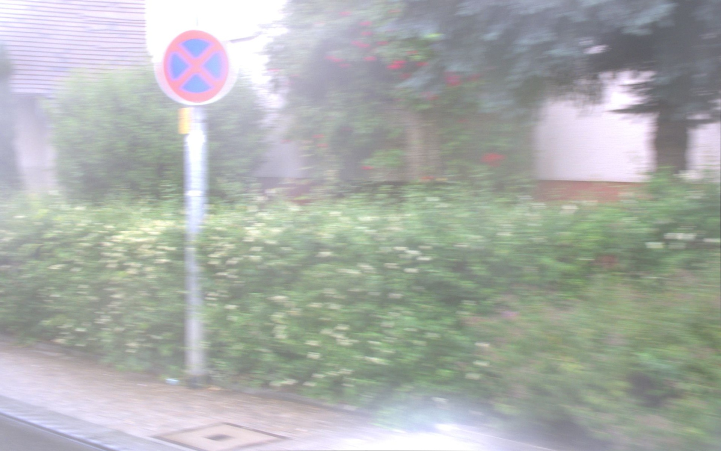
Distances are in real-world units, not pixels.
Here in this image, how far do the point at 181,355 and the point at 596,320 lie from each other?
180 inches

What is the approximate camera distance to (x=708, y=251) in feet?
25.1

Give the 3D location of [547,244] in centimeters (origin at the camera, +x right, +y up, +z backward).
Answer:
(111, -14, -752)

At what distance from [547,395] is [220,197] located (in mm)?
12368

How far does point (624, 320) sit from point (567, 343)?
350 millimetres

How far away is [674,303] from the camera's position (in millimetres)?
7067

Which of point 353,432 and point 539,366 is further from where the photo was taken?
point 353,432

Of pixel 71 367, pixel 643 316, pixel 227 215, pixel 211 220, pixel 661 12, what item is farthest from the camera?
pixel 211 220

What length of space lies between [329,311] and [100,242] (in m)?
3.60

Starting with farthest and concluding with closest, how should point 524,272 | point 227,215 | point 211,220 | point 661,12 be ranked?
point 211,220
point 227,215
point 661,12
point 524,272

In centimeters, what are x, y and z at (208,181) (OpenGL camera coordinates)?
(-219, 58, -1893)

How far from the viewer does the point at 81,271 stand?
1206 centimetres

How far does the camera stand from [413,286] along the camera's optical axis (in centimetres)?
802

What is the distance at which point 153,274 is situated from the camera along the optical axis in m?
10.7

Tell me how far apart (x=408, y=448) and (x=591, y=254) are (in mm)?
1577

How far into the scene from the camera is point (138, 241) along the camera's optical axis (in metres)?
10.7

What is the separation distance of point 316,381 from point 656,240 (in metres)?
2.94

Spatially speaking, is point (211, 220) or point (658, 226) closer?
point (658, 226)

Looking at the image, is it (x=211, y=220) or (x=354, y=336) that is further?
(x=211, y=220)

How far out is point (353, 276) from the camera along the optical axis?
27.5ft

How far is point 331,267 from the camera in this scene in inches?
348

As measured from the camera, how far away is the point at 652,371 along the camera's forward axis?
6.57 metres

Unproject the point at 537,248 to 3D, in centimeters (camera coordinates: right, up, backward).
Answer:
(105, -16, -752)
